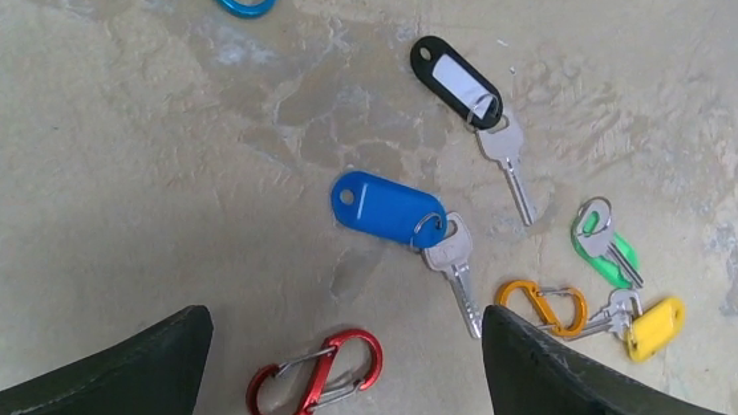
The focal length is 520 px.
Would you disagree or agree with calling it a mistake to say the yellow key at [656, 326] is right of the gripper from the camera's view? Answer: disagree
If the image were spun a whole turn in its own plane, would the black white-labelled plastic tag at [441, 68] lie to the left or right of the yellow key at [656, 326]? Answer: left
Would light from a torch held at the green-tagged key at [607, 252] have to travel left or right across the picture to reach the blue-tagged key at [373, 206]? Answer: left
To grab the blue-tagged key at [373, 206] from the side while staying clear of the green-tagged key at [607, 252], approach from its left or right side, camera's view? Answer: left
